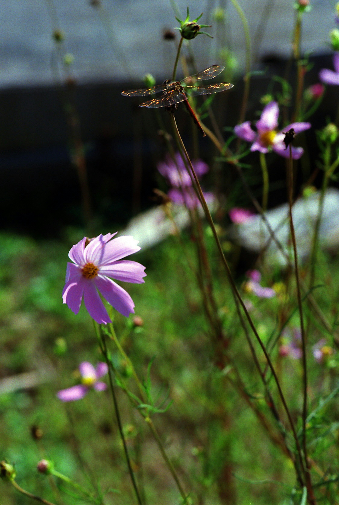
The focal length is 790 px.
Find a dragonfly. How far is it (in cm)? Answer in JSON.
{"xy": [181, 91], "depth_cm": 46.0}
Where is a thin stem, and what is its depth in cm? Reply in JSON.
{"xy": [236, 291], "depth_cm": 44.3}
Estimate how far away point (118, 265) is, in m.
0.517
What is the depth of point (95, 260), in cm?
51.7
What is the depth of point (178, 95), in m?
0.463
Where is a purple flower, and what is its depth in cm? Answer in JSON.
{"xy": [99, 275], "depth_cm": 52.3}
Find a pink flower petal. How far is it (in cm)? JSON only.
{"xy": [73, 290], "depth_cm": 51.5}
